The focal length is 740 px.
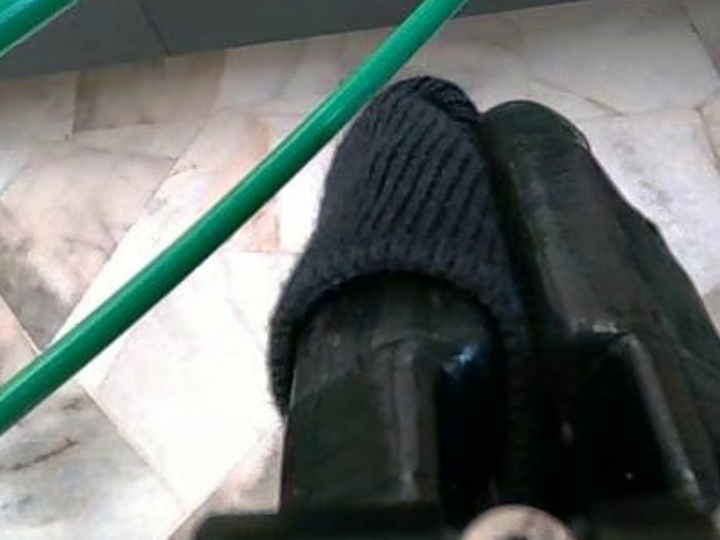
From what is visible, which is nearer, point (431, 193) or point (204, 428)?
point (431, 193)

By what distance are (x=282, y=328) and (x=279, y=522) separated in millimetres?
18

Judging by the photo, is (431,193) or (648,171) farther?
(648,171)

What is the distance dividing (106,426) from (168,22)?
504 mm

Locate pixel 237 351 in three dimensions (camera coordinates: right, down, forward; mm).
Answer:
(-151, 99, 928)

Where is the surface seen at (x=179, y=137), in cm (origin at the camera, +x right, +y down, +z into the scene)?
(-29.5, -21.8, 119.9)

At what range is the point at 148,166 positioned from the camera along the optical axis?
117.8cm

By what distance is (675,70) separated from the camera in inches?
38.96

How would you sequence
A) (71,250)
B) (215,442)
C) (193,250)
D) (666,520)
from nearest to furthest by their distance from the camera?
1. (666,520)
2. (193,250)
3. (215,442)
4. (71,250)

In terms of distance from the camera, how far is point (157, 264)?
0.322ft

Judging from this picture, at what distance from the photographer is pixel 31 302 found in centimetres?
107.3

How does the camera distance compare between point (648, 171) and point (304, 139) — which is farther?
point (648, 171)

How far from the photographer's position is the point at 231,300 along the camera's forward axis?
0.973m

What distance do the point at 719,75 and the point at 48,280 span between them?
3.253 feet

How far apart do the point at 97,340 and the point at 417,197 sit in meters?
0.058

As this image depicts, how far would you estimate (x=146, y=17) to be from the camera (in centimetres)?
91.2

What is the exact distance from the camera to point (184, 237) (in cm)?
9.6

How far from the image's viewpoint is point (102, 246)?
109.9 centimetres

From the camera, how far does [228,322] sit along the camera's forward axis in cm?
95.6

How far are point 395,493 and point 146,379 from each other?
0.923 meters

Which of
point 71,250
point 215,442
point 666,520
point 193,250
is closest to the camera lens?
point 666,520

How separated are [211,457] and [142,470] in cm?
8.5

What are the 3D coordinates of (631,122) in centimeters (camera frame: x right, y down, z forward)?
(36.5, -19.8, 95.6)
